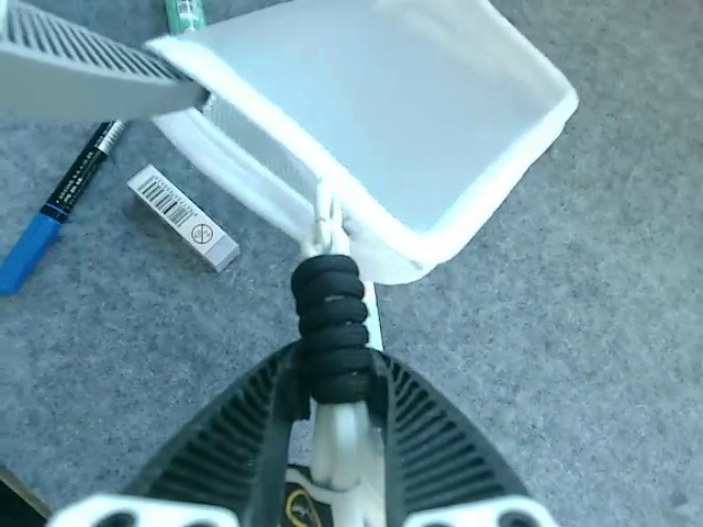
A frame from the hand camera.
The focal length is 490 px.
The pen seen at 62,202 is at a depth of 0.234 m.
Of point 534,336 and point 578,34, the one in front from the camera's view is point 534,336.
Comparing point 448,501 with point 490,347, the nearer to the camera is point 448,501.
The vector from point 534,336 to the pen seen at 62,202 has a length of 0.249 m.
Point 125,234 sits 0.241 m from the camera.
